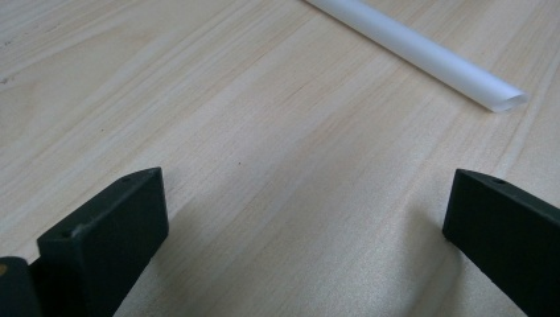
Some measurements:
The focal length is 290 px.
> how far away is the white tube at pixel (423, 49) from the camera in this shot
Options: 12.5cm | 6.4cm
12.5cm
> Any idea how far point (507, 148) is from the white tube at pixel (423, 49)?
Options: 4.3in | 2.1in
2.1in
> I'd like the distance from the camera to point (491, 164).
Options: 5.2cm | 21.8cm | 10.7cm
10.7cm
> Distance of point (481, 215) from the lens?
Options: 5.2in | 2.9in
2.9in
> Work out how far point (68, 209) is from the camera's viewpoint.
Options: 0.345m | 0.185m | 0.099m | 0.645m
0.099m
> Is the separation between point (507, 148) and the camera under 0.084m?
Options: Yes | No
No
